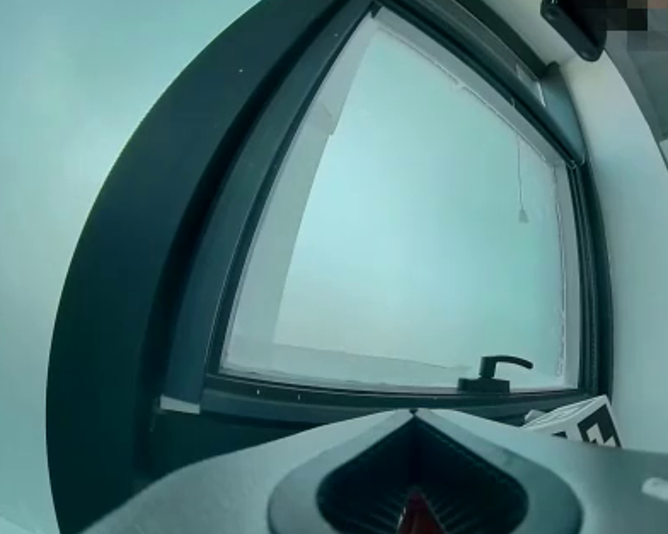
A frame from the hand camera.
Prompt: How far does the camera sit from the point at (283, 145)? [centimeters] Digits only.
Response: 29.2

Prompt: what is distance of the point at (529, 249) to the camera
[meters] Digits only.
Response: 0.504

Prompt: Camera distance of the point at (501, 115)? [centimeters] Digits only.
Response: 58.1

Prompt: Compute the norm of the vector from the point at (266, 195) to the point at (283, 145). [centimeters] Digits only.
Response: 6.3

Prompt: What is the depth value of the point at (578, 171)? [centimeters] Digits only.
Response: 58.2

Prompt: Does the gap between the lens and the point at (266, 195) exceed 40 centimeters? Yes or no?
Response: No

